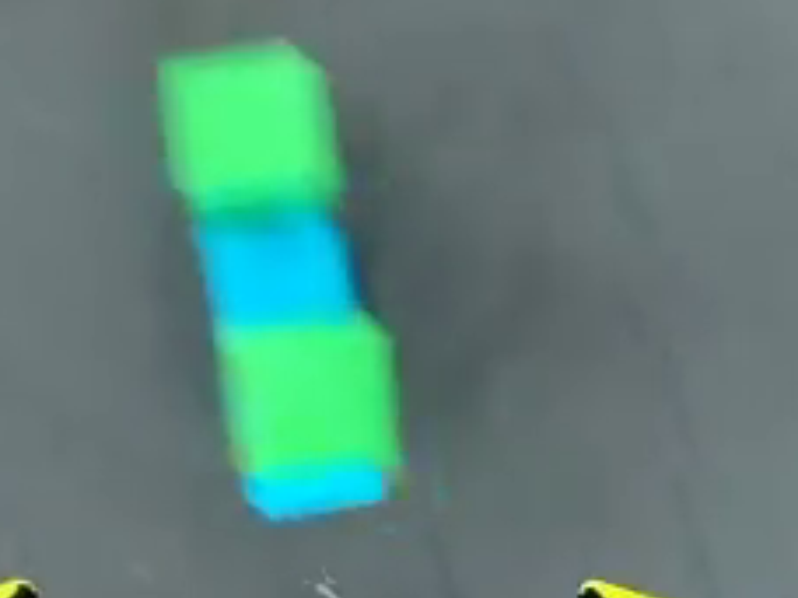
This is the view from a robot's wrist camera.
(1) i wonder if the green cube at pixel (306, 386) is wider than 2 cm
Solution: yep
(2) How far is the green cube at pixel (306, 386) from where the picture was taken?
Solution: 14.5 cm
